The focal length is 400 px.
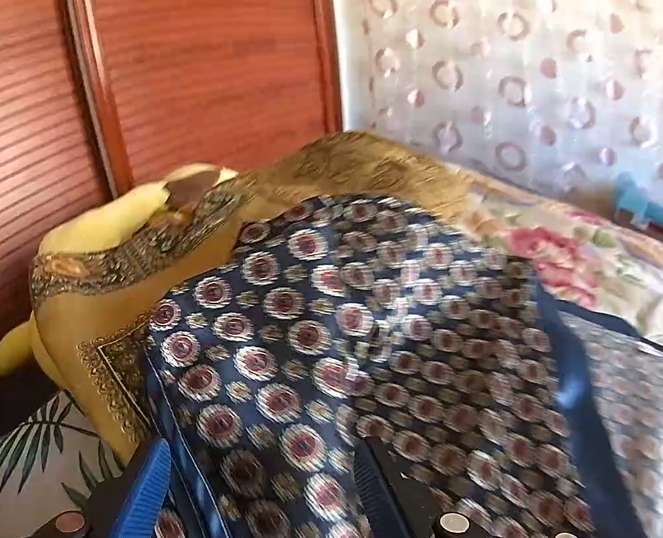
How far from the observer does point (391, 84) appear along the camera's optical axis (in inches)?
74.65

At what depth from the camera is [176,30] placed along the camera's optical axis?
673 millimetres

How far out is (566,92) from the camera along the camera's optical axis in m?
1.420

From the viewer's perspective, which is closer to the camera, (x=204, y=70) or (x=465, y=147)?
(x=204, y=70)

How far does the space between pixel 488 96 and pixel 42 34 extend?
5.557 ft

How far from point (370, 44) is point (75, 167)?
1687 mm

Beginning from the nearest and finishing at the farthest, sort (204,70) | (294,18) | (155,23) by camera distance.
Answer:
(155,23), (204,70), (294,18)

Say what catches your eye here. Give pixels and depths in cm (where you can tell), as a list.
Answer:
- floral quilt (593, 261): 79.1 cm
- blue V-neck band (576, 389)

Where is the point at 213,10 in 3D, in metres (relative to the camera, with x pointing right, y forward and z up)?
(-0.216, 0.723, 0.567)

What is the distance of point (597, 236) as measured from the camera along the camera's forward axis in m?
0.886

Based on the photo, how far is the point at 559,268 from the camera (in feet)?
2.464

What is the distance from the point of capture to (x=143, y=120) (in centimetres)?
68.3

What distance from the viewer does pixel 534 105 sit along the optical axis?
5.044 feet

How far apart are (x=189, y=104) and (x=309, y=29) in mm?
448

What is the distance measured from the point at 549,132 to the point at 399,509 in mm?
1877

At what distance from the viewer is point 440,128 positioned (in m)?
1.852

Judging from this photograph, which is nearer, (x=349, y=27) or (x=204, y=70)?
(x=204, y=70)

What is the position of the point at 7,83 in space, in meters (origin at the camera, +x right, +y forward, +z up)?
(-0.488, 0.456, 0.336)
